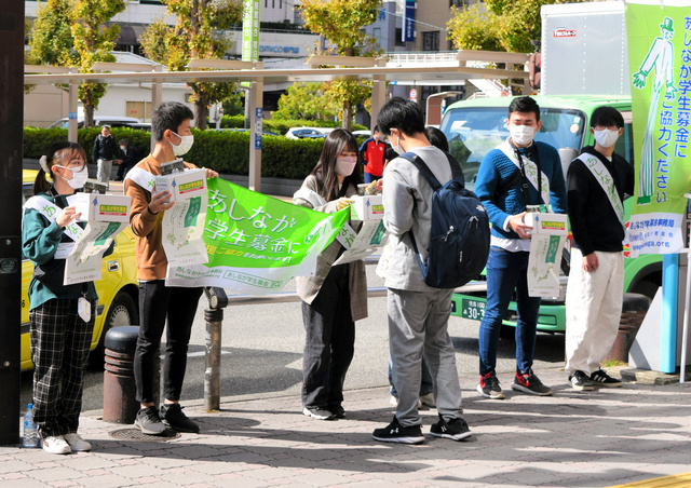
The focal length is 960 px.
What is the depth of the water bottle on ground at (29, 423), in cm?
555.1
